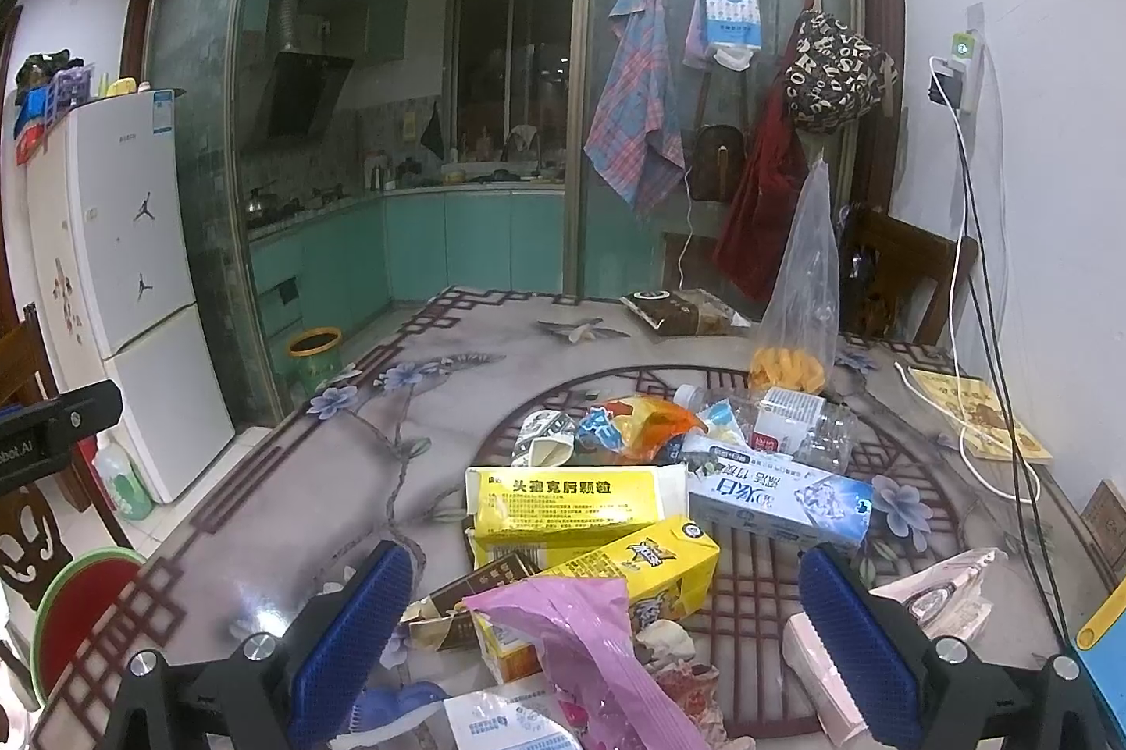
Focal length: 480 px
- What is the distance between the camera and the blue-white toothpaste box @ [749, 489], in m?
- About 0.314 metres from the camera.
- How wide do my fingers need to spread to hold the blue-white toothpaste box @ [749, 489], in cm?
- It's about 5.6 centimetres across.
